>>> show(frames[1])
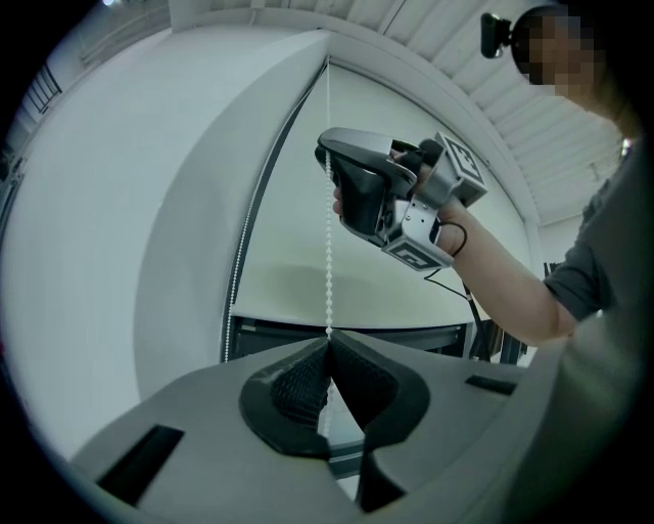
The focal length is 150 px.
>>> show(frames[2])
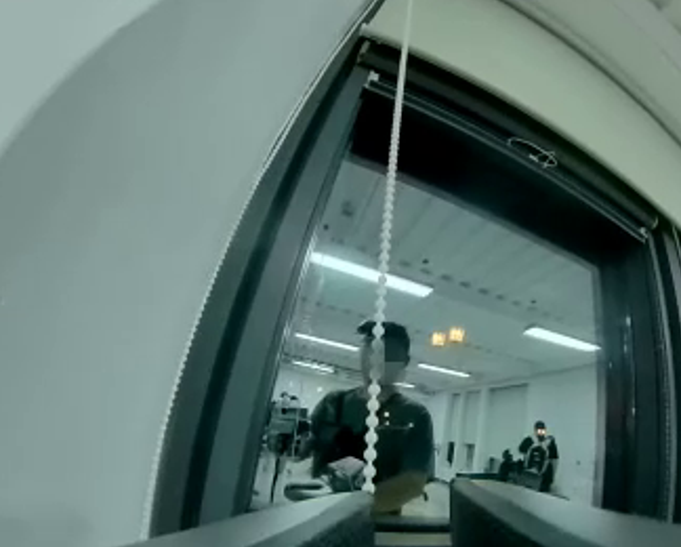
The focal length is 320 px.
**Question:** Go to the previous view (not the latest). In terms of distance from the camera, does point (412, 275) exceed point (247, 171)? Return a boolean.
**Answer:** true

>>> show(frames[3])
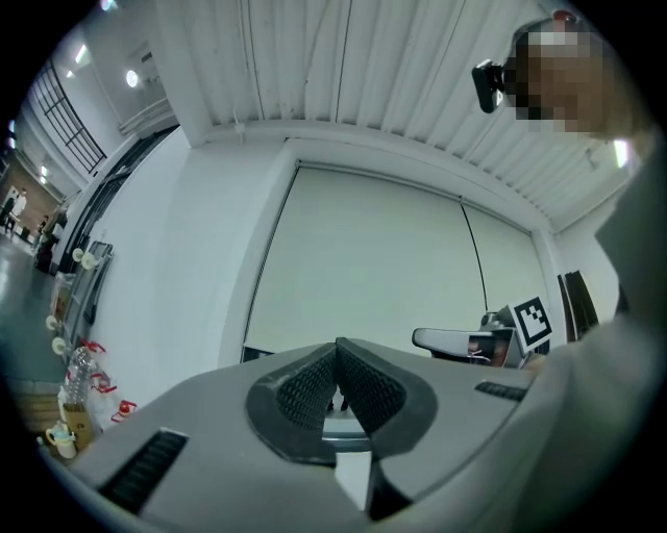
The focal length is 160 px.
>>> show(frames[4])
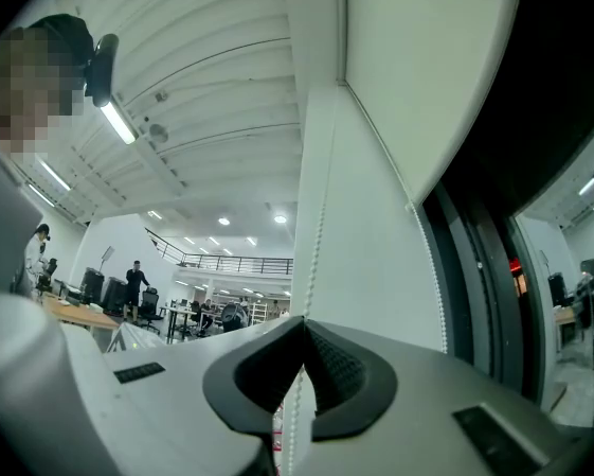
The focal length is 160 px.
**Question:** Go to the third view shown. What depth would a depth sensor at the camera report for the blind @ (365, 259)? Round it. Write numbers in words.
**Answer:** ninety-five centimetres

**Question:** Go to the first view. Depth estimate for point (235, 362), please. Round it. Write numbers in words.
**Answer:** six centimetres

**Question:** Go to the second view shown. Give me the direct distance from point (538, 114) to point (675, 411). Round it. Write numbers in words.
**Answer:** sixty-nine centimetres

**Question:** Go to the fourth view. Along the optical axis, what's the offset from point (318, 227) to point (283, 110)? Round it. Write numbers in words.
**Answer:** eighty-two centimetres

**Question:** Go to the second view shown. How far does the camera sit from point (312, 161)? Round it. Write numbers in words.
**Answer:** forty-three centimetres

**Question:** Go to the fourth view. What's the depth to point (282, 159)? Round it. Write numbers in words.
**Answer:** one hundred fifty-three centimetres

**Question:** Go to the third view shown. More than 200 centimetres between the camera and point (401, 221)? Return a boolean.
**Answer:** false

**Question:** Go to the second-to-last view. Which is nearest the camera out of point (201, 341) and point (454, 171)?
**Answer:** point (201, 341)

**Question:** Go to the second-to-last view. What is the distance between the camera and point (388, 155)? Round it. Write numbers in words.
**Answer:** one hundred eleven centimetres

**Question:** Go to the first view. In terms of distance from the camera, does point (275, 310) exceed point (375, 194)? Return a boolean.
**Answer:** true

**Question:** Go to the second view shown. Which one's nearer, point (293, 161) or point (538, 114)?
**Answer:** point (293, 161)

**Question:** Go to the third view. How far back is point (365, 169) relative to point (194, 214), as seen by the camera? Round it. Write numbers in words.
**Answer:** forty-four centimetres

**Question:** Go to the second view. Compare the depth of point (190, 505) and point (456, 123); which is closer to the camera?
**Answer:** point (190, 505)

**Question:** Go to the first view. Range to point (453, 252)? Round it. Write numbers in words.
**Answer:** fifteen centimetres

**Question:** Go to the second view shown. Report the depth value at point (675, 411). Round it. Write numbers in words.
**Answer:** forty centimetres

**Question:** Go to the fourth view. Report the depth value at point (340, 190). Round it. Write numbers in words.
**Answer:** thirty-one centimetres

